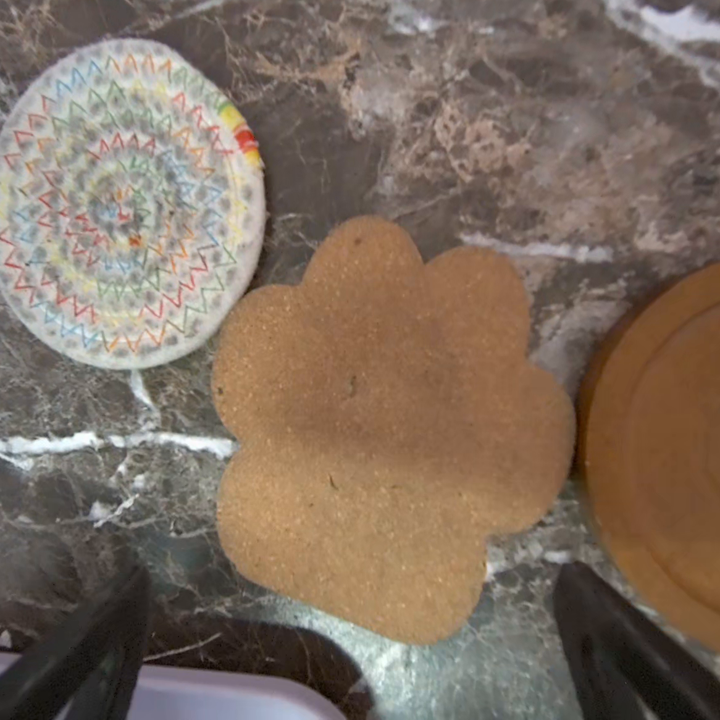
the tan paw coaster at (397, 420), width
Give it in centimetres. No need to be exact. 12 cm.
